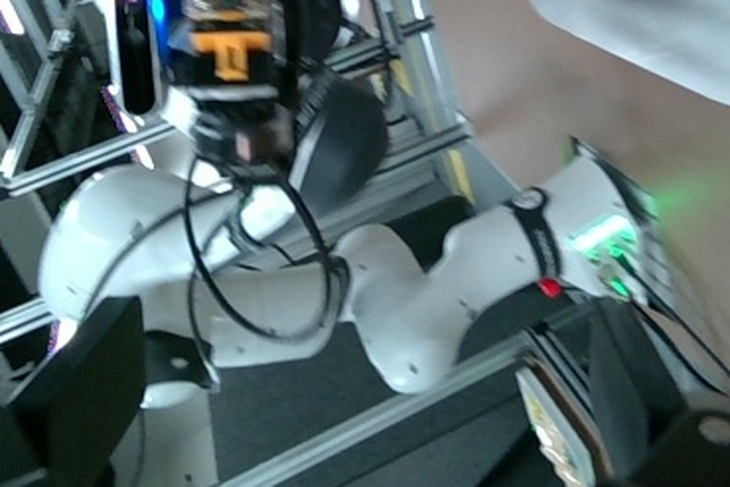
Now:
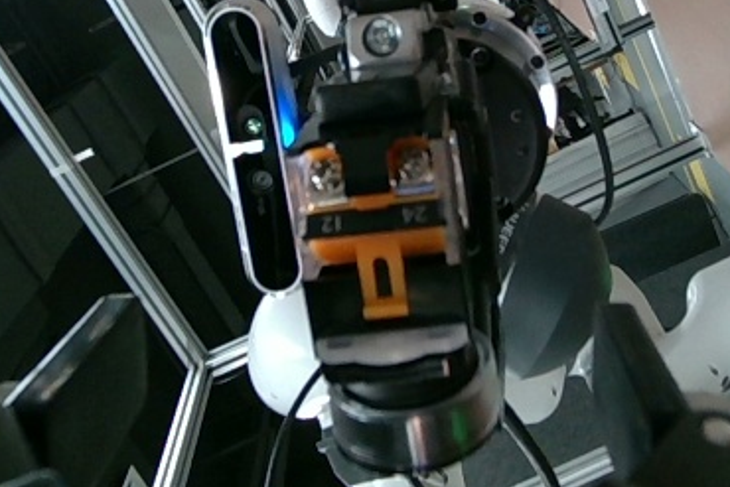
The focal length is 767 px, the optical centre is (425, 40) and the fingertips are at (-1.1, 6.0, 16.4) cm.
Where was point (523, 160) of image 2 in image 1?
[325, 31]
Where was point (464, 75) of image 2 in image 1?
out of view
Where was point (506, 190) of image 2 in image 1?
[311, 51]
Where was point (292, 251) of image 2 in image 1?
[152, 86]
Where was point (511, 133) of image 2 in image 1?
[320, 13]
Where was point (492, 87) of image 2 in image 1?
out of view
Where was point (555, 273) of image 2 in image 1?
[346, 135]
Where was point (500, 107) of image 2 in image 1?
out of view
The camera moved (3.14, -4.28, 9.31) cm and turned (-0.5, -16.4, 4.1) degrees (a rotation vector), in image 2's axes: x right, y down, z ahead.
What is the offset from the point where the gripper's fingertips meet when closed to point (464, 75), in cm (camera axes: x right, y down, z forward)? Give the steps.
In image 1: out of view, so can't triangulate
Depth by eye ≈ 20.1 cm
Right of the camera = (x - centre x) * depth / focal length = (464 - 425) * 20.1 / 767 = 1.0 cm
Down from the camera = (y - centre y) * depth / focal length = (75 - 40) * 20.1 / 767 = 0.9 cm
Offset = (right, down, depth) - fingertips = (1.0, 0.9, 20.1) - (-1.1, 6.0, 16.4) = (2.1, -5.1, 3.7) cm
If I closed now, would that point be between the fingertips? no
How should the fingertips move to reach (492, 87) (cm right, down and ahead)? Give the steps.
In image 1: out of view, so can't triangulate
Depth by eye ≈ 28.7 cm
Right of the camera = (x - centre x) * depth / focal length = (492 - 425) * 28.7 / 767 = 2.5 cm
Down from the camera = (y - centre y) * depth / focal length = (87 - 40) * 28.7 / 767 = 1.8 cm
Offset = (right, down, depth) - fingertips = (2.5, 1.8, 28.7) - (-1.1, 6.0, 16.4) = (3.6, -4.2, 12.3) cm
If I closed now, would that point be between the fingertips? no
